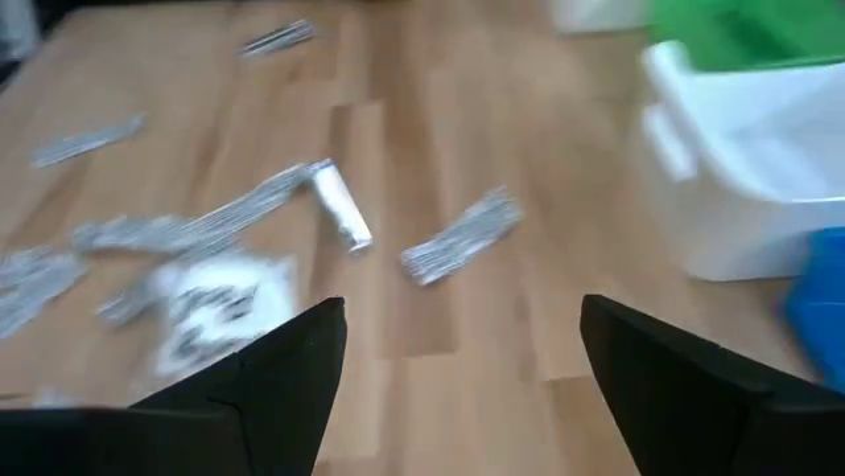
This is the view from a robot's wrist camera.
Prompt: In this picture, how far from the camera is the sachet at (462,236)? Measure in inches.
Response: 11.0 inches

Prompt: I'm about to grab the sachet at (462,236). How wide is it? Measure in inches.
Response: 1.1 inches

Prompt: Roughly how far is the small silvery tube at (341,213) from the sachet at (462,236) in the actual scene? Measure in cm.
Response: 8.2 centimeters

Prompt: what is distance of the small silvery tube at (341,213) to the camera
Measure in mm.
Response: 286 millimeters

